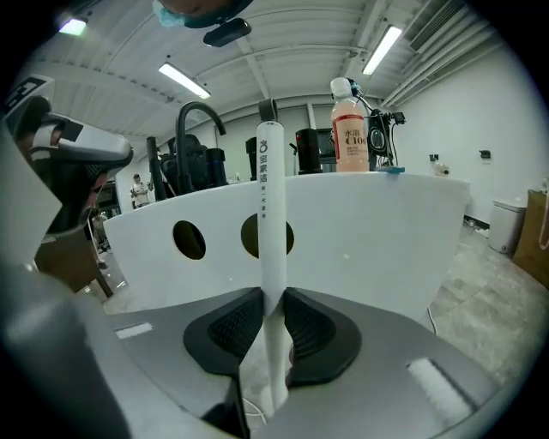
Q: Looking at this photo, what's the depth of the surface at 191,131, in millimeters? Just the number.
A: 2944
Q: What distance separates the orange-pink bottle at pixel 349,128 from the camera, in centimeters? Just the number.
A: 17
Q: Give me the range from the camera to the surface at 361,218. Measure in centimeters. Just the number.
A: 20
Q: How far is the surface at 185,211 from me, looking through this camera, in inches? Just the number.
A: 10
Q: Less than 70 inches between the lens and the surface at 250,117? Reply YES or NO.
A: NO
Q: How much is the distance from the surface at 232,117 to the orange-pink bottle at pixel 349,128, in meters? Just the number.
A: 3.83
